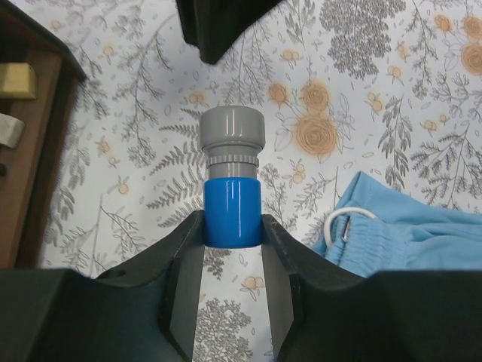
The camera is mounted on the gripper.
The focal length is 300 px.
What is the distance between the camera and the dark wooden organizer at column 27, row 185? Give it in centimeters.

21.1 cm, roughly.

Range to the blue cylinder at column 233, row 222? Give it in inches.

Looks like 5.1 in.

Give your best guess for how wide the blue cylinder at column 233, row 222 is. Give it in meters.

It measures about 0.025 m.

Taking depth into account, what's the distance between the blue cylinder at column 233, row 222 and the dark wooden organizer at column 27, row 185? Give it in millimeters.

Around 171 mm.

